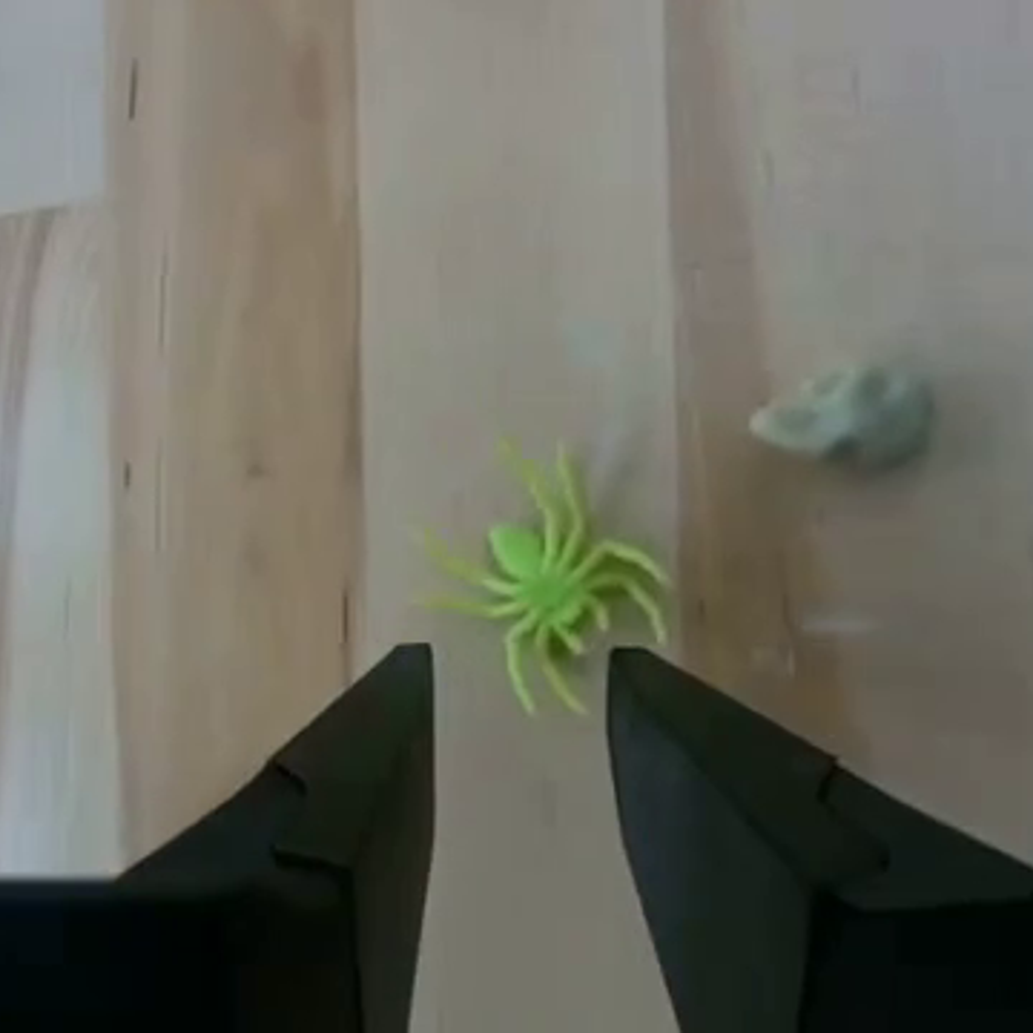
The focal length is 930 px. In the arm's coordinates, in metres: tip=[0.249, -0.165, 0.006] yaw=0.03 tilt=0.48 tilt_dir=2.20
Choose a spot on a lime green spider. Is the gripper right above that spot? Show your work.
Lime green spider: pixel (540, 575)
Going straight down, the gripper lands at: (545, 673)
Offset right in the image ≈ 0.000 m
Offset up in the image ≈ 0.013 m
Image right, in the arm's axes = (cos(yaw), sin(yaw)) = (cos(0.03), sin(0.03)) = (1.000, 0.030)
Image up, in the arm's axes = (-sin(yaw), cos(yaw)) = (-0.030, 1.000)
Move = offset right × image right + offset up × image up = 0.000 × (1.000, 0.030) + 0.013 × (-0.030, 1.000) = (0.000, 0.013) m
Target = tip + move = (0.249, -0.165) + (0.000, 0.013) = (0.249, -0.152) m
Distance to move = √(0.000² + 0.013²) = 0.013 m
Lined up (within 0.02 m)? 0.013 < 0.02, so yes
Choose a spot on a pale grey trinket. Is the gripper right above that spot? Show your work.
Pale grey trinket: pixel (845, 423)
Going straight down, the gripper lands at: (545, 673)
Offset right in the image ≈ 0.037 m
Offset up in the image ≈ 0.031 m
Image right, in the arm's axes = (cos(yaw), sin(yaw)) = (cos(0.03), sin(0.03)) = (1.000, 0.030)
Image up, in the arm's axes = (-sin(yaw), cos(yaw)) = (-0.030, 1.000)
Move = offset right × image right + offset up × image up = 0.037 × (1.000, 0.030) + 0.031 × (-0.030, 1.000) = (0.036, 0.032) m
Target = tip + move = (0.249, -0.165) + (0.036, 0.032) = (0.285, -0.133) m
Distance to move = √(0.036² + 0.032²) = 0.048 m
Lined up (within 0.02 m)? 0.048 ≥ 0.02, so no
